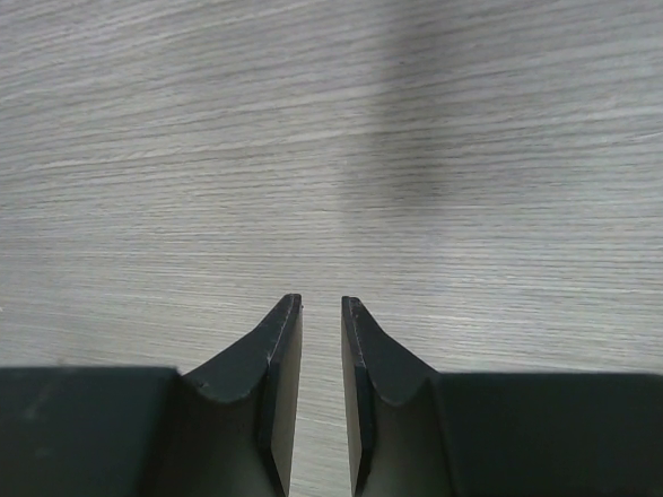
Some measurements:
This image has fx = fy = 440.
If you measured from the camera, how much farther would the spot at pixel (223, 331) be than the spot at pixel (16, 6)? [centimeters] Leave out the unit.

6.3

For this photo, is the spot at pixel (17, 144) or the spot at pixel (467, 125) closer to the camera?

spot at pixel (467, 125)

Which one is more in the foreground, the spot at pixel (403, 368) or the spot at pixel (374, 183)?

spot at pixel (403, 368)

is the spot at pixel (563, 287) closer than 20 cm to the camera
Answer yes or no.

Yes.

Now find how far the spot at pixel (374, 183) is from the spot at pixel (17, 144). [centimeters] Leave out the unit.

19.3

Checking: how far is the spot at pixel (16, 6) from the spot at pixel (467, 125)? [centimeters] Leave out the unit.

19.5

